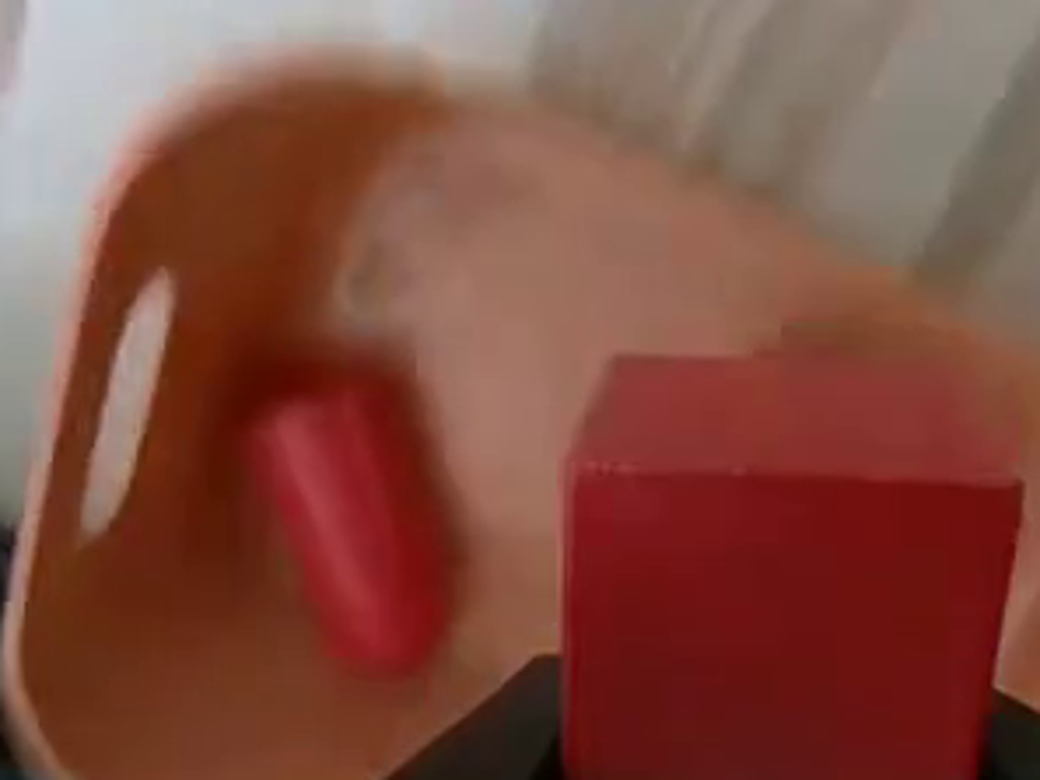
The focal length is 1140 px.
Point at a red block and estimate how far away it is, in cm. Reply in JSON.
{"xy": [789, 484], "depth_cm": 7.1}
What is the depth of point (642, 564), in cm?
7.4
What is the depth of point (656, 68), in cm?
21.5
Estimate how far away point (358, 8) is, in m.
0.211
